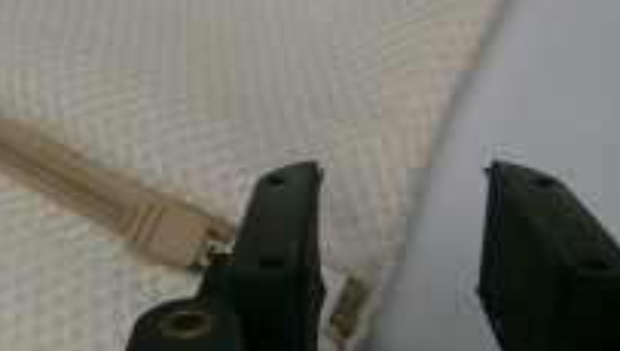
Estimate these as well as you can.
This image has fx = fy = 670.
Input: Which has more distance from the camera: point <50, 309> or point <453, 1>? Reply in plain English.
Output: I'd go with point <453, 1>.
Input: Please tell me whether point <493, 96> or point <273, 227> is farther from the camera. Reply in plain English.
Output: Looks like point <493, 96>.
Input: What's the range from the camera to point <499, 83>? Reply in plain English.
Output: It's roughly 16.7 cm from the lens.
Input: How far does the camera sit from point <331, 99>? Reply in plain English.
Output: I'd estimate 16.6 cm.
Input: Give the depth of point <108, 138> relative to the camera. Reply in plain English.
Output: 15.8 cm or so.
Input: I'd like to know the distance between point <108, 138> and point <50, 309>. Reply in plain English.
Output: About 4.6 cm, straight-line.
